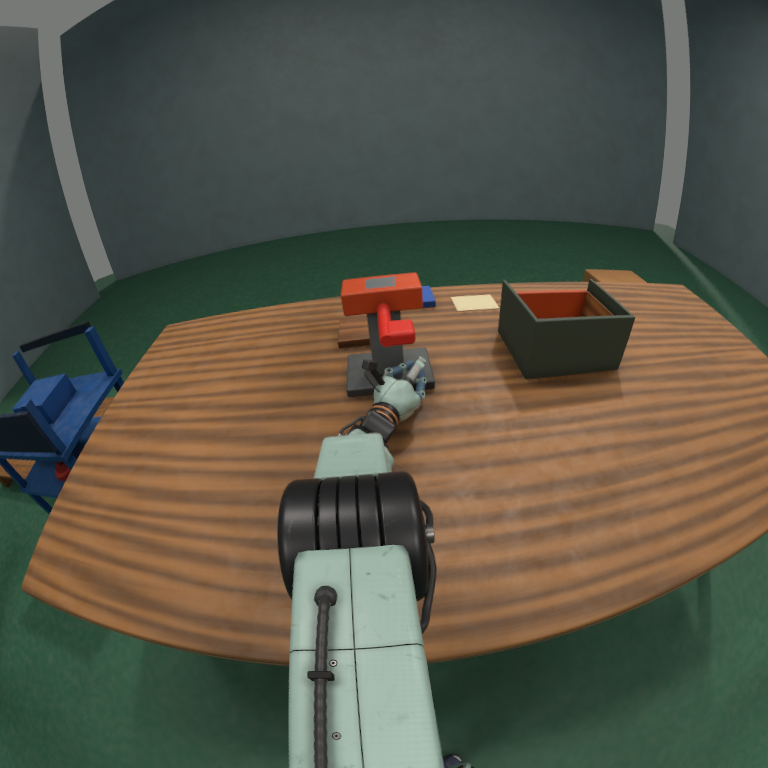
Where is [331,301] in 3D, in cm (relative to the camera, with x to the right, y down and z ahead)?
(-18.2, -28.5, 118.9)

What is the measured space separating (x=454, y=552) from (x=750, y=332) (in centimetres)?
435.4

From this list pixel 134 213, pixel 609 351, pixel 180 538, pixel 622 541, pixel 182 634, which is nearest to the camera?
pixel 182 634

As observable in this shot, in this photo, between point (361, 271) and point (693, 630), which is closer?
point (693, 630)

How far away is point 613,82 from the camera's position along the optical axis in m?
3.406

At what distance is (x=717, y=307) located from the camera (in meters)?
2.718

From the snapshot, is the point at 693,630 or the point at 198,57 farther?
the point at 198,57

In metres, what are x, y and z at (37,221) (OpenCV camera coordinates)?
(-5.094, -2.389, 2.971)

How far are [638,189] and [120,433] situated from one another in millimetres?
7634

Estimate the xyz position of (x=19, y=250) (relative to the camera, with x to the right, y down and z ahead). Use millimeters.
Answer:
(-5043, -1847, 2730)

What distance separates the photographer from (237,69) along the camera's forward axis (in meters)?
3.349

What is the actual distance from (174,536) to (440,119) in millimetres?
5630

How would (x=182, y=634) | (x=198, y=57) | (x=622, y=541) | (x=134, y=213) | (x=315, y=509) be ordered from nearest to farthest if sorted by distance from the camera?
(x=315, y=509) < (x=182, y=634) < (x=622, y=541) < (x=198, y=57) < (x=134, y=213)

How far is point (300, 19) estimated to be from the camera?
2.948 meters

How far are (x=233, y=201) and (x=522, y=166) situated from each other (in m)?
4.618

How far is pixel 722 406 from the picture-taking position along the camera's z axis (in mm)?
631

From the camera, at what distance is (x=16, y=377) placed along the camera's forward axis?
2.843 meters

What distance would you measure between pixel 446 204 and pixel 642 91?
446.5 cm

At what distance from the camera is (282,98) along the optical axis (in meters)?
3.766

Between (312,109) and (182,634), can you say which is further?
(312,109)

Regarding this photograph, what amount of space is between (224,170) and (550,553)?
19.505 ft

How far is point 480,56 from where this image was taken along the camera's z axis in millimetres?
3425

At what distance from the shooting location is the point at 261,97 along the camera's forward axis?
3.710 m
